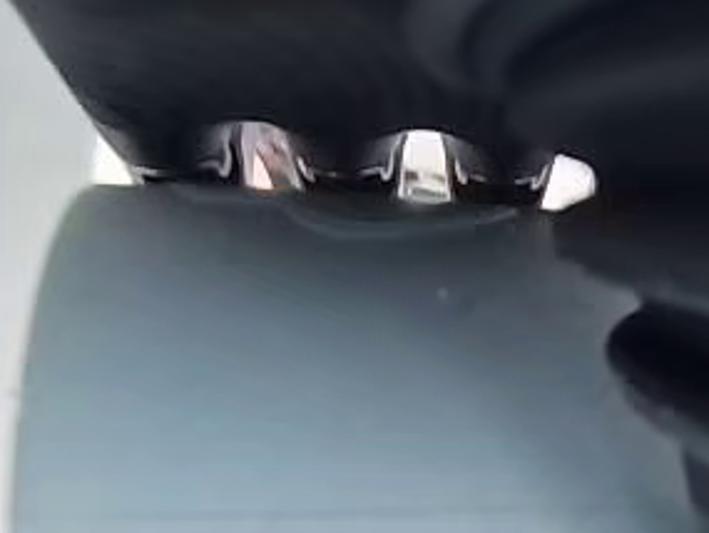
> Looking at this photo, what's the depth of pixel (274, 466)?
A. 7.9 centimetres
B. 16.1 centimetres
A
> Find the distance between pixel (319, 100) and the camera.
A. 6.2 centimetres
B. 9.2 centimetres
B
> How long would a straight line from pixel (478, 325) to pixel (215, 26) be?
A. 2.1 centimetres
B. 7.1 centimetres
C. 3.8 centimetres
D. 1.1 centimetres
C
> How far is pixel (653, 183) from me, looking through this camera?
A. 3.0 centimetres
B. 6.0 centimetres
B
> Taking depth into account, what's the distance between pixel (274, 466) and pixel (90, 422)? I need it in cm.
1.9 centimetres
> Is the gap between the camera and pixel (215, 26) smaller than 5 centimetres?
A. No
B. Yes
A
